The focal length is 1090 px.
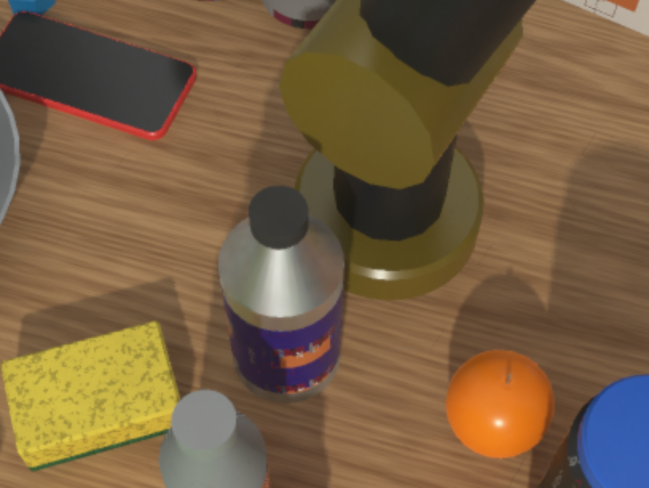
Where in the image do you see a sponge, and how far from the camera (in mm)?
(90, 396), 645 mm

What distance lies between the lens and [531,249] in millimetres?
736

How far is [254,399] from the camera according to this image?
26.68 inches

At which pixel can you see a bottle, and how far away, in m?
(217, 479), 0.520 m

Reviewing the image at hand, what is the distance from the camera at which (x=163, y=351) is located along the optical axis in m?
0.660

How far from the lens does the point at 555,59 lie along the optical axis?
824 millimetres

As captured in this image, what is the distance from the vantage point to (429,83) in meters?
0.553

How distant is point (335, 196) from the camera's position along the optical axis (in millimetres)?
709

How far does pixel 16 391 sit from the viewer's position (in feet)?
2.120

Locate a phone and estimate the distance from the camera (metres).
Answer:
(90, 75), 0.800 metres
